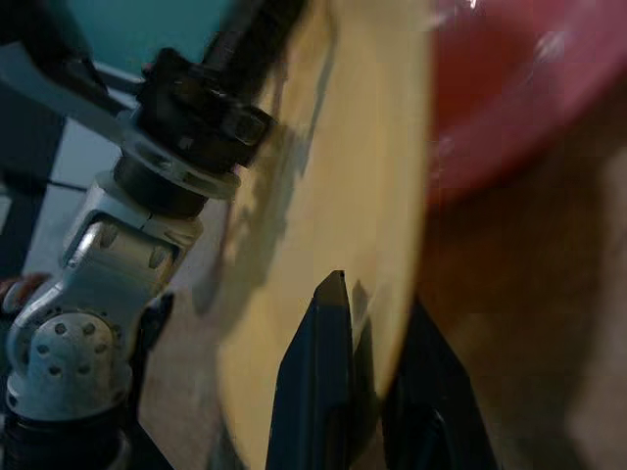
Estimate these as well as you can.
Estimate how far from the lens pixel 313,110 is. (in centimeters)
The depth is 16.2 centimeters.
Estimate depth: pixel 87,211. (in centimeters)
18.5 centimeters from the camera.
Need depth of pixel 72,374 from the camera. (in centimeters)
Pixel 72,374 sits about 20.8 centimeters away.
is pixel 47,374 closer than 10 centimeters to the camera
Nope.
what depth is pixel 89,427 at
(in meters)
Somewhere near 0.230 meters.
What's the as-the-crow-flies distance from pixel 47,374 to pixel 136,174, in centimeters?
Roughly 11.8 centimeters.
